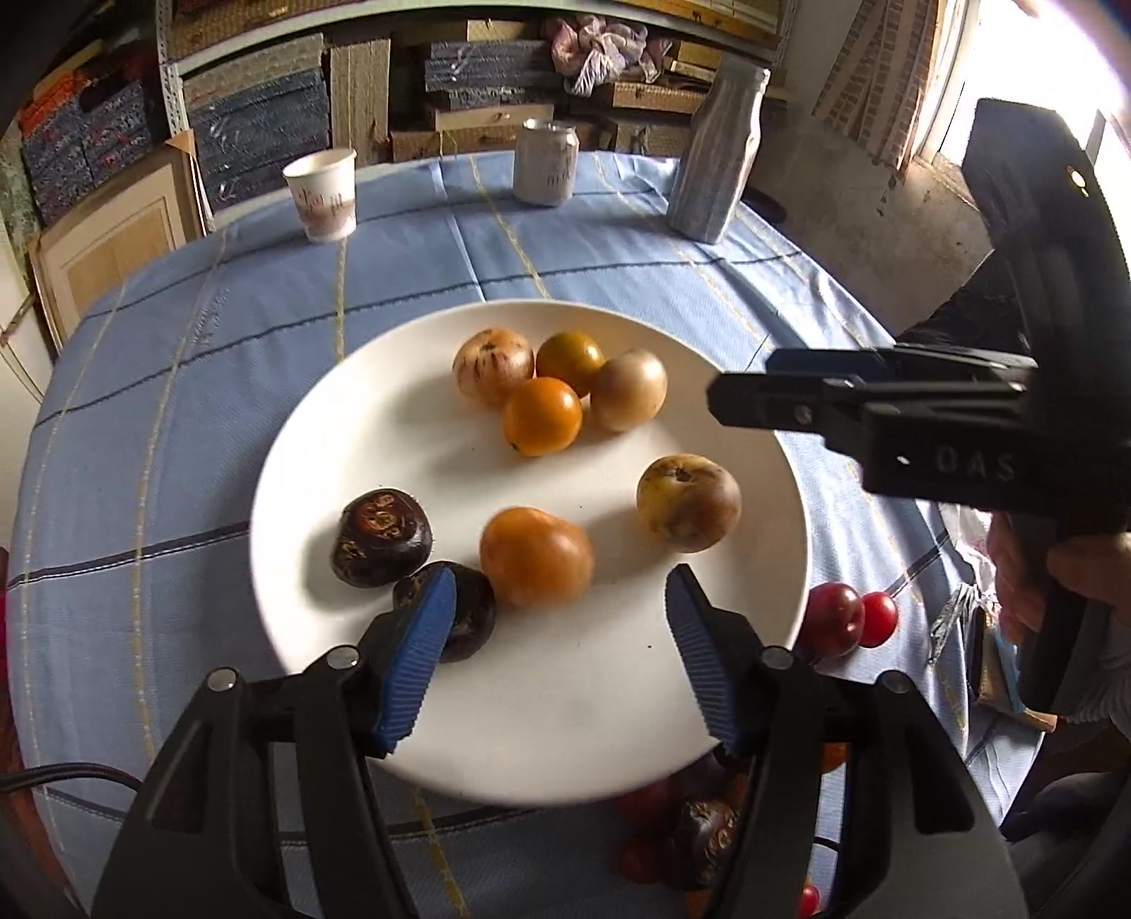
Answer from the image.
<question>Suppose the paper cup and a cup placed at the exact middle of the image trade positions. Which way does the paper cup travel, right or left?</question>
<answer>Right</answer>
<question>Viewing this photo the right way up, on which side of the metal bottle at [724, 138] does the paper cup appear: right or left?</question>
<answer>Left</answer>
<question>If a robot sorting these two by position mixed up its rule and ordered them left-to-right instead of right-to-left, which comes first, the orange fruit at [543, 410] or the metal bottle at [724, 138]?</question>
<answer>The orange fruit</answer>
